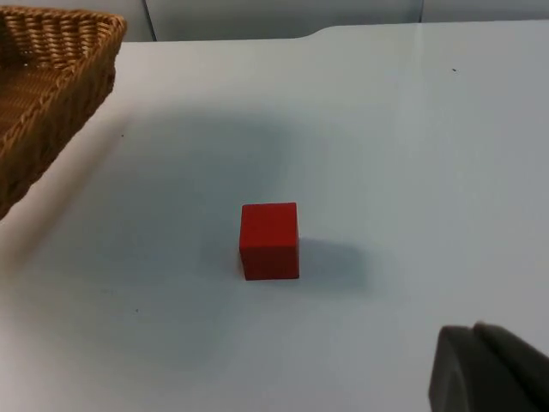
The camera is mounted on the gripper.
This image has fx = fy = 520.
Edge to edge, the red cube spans 5.0 cm.
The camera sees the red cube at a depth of 44.1 cm.
